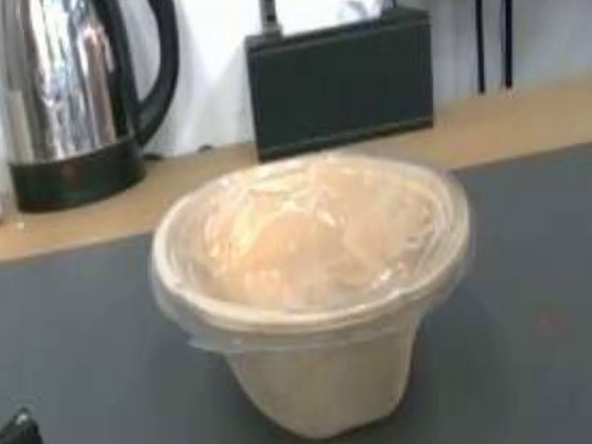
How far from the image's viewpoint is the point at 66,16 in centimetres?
71.3

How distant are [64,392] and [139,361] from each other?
1.74 inches

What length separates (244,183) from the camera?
0.42 meters

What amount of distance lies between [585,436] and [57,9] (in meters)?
0.61

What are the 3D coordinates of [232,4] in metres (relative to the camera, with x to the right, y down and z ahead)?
(-0.078, -0.192, 0.855)

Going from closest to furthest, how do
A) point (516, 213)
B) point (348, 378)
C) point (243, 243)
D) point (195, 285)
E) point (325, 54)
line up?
1. point (348, 378)
2. point (195, 285)
3. point (243, 243)
4. point (516, 213)
5. point (325, 54)

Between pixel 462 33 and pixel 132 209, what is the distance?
8.137 feet

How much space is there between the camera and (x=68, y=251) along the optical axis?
23.78 inches

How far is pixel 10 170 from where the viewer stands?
754 millimetres

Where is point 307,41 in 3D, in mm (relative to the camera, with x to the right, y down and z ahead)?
(11, -141, 758)

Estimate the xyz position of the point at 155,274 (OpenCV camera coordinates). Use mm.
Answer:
(-65, 19, 319)

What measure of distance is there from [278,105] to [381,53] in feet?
0.38

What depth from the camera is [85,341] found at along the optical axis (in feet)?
1.41

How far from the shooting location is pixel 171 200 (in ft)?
2.29

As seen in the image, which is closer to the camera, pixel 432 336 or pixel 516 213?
pixel 432 336

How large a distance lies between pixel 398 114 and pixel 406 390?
487 millimetres

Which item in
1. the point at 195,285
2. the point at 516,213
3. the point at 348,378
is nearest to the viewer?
the point at 348,378

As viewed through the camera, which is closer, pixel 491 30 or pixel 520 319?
pixel 520 319

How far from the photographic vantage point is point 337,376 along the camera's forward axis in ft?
0.90

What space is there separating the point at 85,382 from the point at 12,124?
42.1cm

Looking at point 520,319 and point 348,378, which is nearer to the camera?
point 348,378

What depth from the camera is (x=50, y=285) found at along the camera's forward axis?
1.738 ft

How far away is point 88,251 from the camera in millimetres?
595
